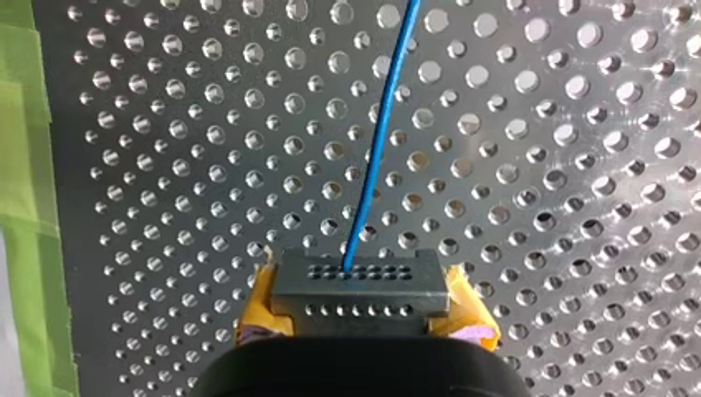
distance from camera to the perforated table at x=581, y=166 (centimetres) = 21.7
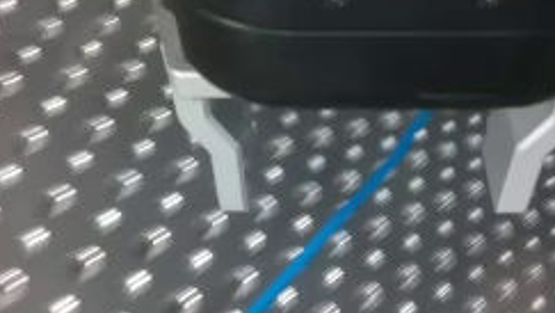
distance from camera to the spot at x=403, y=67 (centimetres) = 8.6
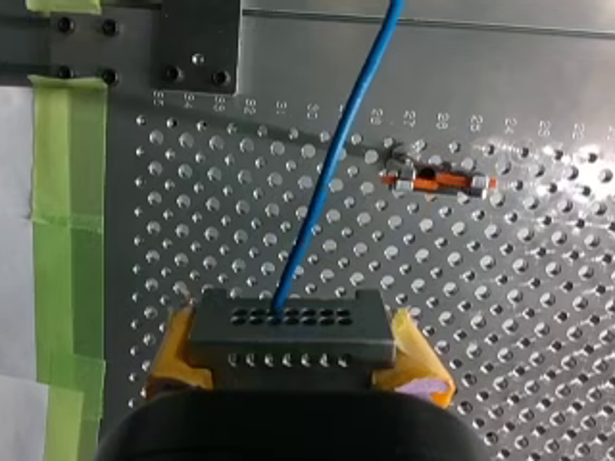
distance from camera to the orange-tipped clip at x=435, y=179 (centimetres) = 21.0
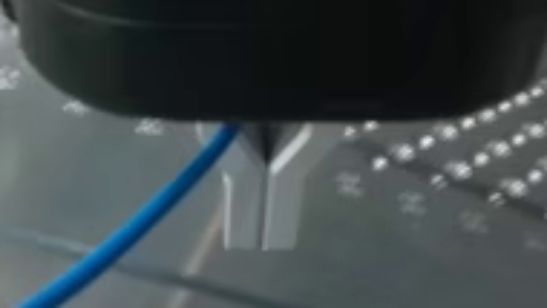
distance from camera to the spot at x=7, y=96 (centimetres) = 21.9
